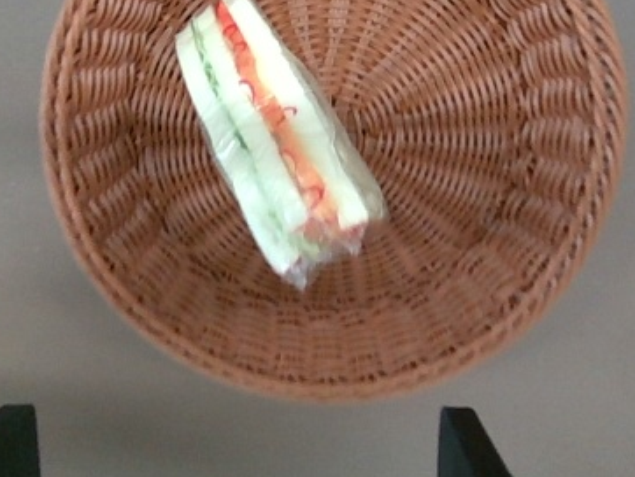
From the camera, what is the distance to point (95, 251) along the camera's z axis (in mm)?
358

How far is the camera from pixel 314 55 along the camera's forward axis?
0.360 m

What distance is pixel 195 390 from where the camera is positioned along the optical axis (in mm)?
451

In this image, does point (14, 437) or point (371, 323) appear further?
point (371, 323)

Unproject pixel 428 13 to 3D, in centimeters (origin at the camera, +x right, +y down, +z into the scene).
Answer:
(5.9, -11.9, 35.5)

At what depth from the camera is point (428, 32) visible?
0.358m

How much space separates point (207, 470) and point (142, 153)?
227 millimetres

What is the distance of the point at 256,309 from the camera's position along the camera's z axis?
0.412 m

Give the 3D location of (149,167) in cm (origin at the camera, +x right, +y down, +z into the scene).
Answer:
(-9.6, -4.1, 38.6)

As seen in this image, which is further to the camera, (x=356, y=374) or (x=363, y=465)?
(x=363, y=465)

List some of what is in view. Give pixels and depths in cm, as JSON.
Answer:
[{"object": "basket", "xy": [500, 85], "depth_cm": 36.9}]

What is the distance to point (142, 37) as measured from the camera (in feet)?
1.168

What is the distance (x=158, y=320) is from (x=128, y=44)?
15.0cm

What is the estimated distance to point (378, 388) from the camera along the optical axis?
38.6cm

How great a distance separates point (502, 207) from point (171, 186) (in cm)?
19.1

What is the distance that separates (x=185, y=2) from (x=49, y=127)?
9.6cm

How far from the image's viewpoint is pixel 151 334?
377 millimetres

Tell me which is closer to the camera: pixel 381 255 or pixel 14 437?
pixel 14 437
